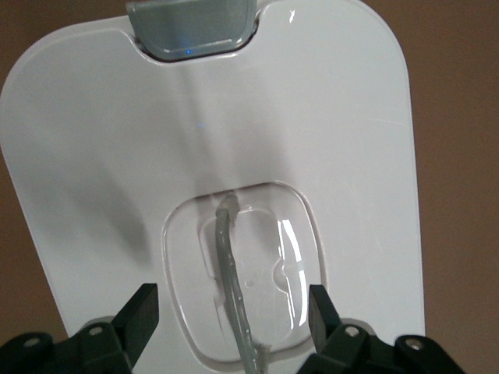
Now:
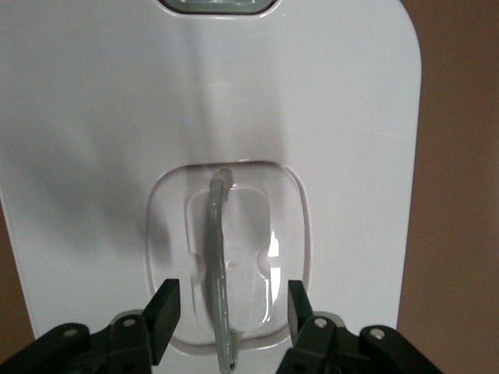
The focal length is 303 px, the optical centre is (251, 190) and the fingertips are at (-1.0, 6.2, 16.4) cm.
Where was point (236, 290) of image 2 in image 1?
[257, 307]
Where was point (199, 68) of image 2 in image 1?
[192, 108]
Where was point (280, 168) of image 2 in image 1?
[283, 187]
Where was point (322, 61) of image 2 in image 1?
[307, 79]
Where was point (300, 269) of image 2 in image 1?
[317, 280]
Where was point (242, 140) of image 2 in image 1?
[244, 166]
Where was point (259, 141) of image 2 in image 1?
[259, 164]
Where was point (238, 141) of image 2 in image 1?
[240, 167]
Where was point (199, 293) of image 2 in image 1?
[224, 313]
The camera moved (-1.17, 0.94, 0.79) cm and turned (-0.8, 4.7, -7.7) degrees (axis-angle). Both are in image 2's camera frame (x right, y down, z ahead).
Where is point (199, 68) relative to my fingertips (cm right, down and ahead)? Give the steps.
Same point in image 1: (192, 108)
Lens distortion: small
Corrected for the turn = (192, 108) rotated by (0.8, -4.7, 7.7) degrees = (178, 93)
Shift in y = 93 - 68 = 25 px
Pixels from centre = 93 - 190 = -97 px
Depth = (focal length * move down - pixels from centre * move ahead) / shift = (303 * 0.94 - (-97) * 0.79) / 25 = (284.82 - (-76.63)) / 25 = 361.45 / 25 = 14.5 cm
Right of the camera = (x - centre x) * depth / focal length = (199 - 251) * 14.5 / 303 = -2.5 cm
Down from the camera = (y - centre y) * depth / focal length = (68 - 190) * 14.5 / 303 = -5.8 cm
From the fingertips = (right, down, depth) - fingertips = (-2.5, -5.8, 14.5) - (-1.0, 6.2, 16.4) = (-1.5, -12.0, -1.9) cm
Between the fingers? no
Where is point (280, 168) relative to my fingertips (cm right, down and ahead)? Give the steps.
Same point in image 1: (283, 187)
Lens distortion: small
Corrected for the turn = (283, 187) rotated by (0.8, -4.7, 7.7) degrees = (259, 185)
Shift in x = 259 - 280 = -21 px
Pixels from centre = 259 - 251 = 8 px
Depth = (focal length * move right - pixels from centre * move ahead) / shift = (303 * (-1.17) - 8 * 0.79) / (-21) = (-354.51 - 6.32) / (-21) = -360.83 / (-21) = 17.2 cm
Right of the camera = (x - centre x) * depth / focal length = (280 - 251) * 17.2 / 303 = 1.6 cm
Down from the camera = (y - centre y) * depth / focal length = (168 - 190) * 17.2 / 303 = -1.2 cm
From the fingertips = (right, down, depth) - fingertips = (1.6, -1.2, 17.2) - (-1.0, 6.2, 16.4) = (2.6, -7.4, 0.8) cm
Between the fingers? no
